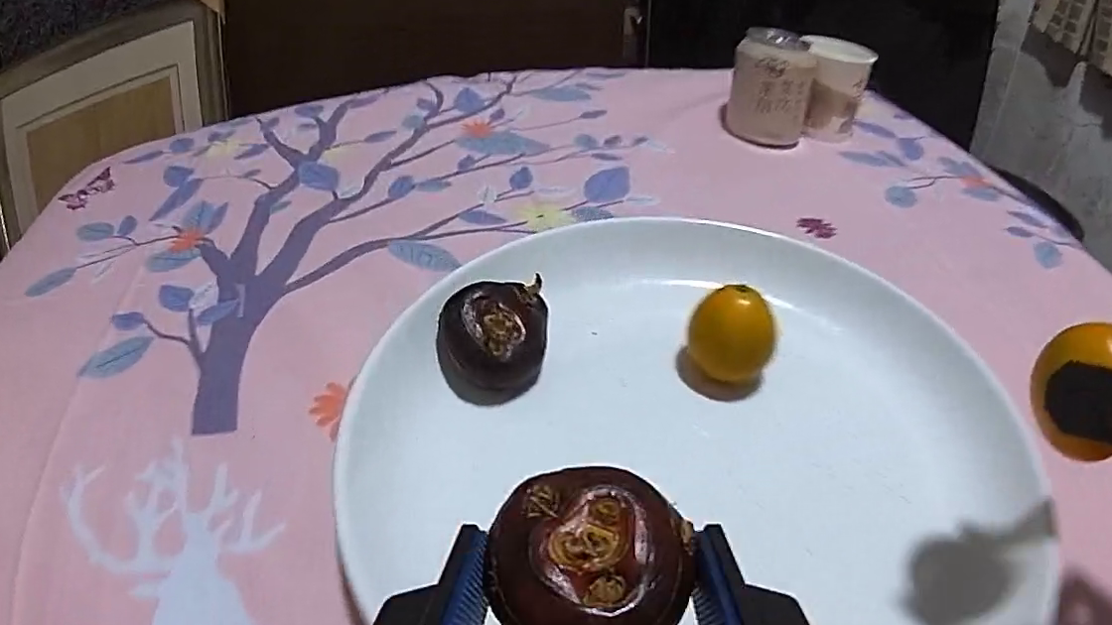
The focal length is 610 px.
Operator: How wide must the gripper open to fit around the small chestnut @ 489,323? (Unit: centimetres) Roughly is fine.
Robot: 4 cm.
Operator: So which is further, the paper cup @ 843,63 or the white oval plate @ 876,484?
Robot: The paper cup.
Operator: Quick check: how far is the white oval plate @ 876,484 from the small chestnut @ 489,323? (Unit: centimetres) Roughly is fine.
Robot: 16 cm.
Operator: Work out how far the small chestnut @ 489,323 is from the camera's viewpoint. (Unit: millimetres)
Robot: 226 mm.
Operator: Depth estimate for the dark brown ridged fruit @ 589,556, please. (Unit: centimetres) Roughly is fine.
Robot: 11 cm.
